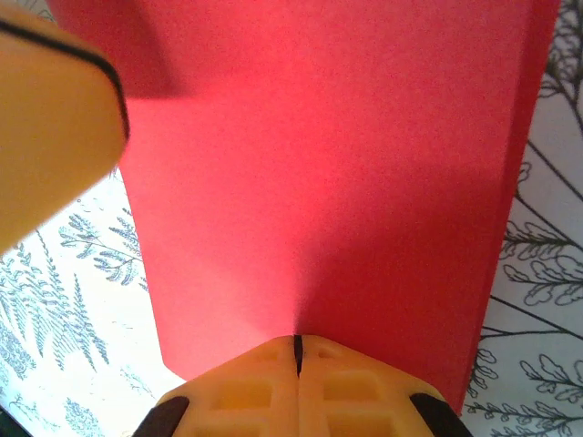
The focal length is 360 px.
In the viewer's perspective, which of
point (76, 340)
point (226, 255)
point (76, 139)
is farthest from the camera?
point (76, 340)

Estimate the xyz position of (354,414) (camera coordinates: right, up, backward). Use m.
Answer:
(0.010, -0.032, -0.058)

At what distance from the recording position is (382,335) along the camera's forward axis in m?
0.078

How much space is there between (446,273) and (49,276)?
17.5 centimetres

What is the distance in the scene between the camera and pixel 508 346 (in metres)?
0.066

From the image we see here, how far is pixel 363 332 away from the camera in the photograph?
0.081 m

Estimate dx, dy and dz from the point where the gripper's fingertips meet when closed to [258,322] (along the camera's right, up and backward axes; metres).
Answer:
(-0.011, 0.007, -0.004)

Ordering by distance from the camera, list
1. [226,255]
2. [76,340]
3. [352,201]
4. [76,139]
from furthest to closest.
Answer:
1. [76,340]
2. [226,255]
3. [352,201]
4. [76,139]

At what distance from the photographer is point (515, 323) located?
0.064 m

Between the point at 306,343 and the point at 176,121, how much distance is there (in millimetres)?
62

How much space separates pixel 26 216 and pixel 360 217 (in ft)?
0.176

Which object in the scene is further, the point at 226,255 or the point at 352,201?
the point at 226,255

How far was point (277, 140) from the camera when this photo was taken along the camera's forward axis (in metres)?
0.074

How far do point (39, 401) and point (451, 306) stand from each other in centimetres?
31.0

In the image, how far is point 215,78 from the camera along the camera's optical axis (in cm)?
7.6

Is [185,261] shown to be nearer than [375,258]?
No

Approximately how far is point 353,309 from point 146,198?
0.067m

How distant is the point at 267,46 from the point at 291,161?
0.022 metres

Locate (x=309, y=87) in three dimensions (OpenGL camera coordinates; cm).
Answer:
(0.3, 2.4, -6.6)

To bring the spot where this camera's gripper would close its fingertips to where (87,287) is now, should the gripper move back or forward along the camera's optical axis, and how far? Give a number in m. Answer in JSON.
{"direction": "forward", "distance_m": 0.055}

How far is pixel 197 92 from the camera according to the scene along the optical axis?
8.0 centimetres

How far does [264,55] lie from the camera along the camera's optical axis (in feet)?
0.222

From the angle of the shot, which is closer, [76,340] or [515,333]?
[515,333]

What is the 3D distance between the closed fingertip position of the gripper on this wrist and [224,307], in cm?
2.5

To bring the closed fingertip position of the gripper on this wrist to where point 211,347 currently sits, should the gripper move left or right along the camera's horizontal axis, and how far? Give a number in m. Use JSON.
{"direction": "left", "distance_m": 0.027}

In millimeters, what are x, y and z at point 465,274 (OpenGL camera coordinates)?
(31, -10, -64)

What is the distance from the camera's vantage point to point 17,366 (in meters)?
0.254
